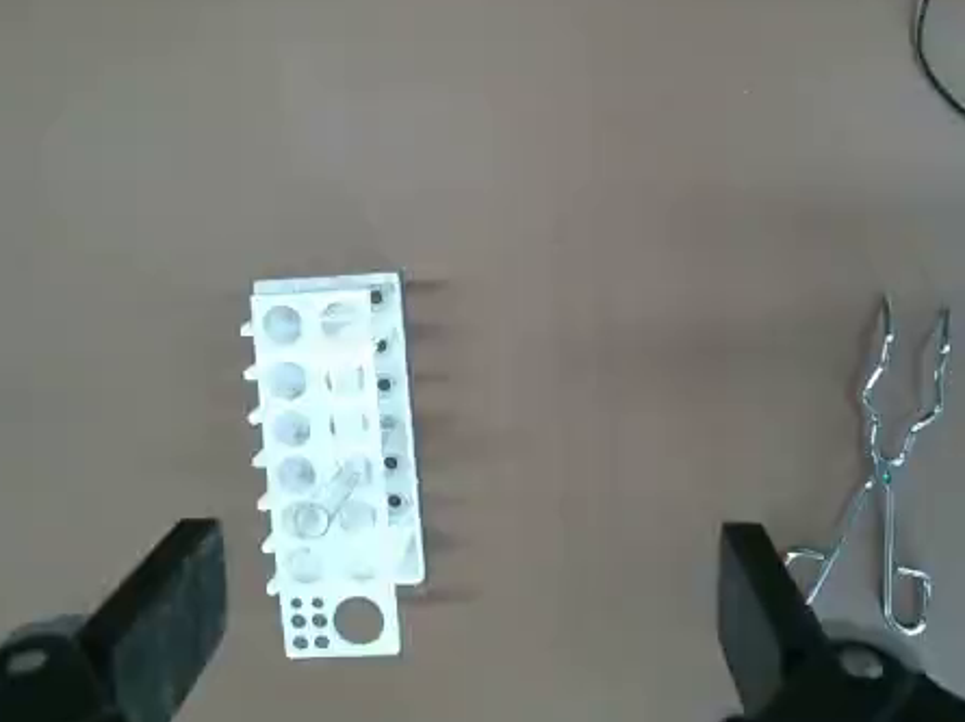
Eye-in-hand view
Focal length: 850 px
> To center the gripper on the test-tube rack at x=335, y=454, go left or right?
The answer is left.
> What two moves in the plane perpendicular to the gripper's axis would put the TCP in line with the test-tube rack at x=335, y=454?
Move the gripper 0.107 meters to the left and 0.105 meters down.
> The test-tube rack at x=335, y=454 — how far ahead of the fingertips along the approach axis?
Roughly 0.325 meters ahead of the tips.
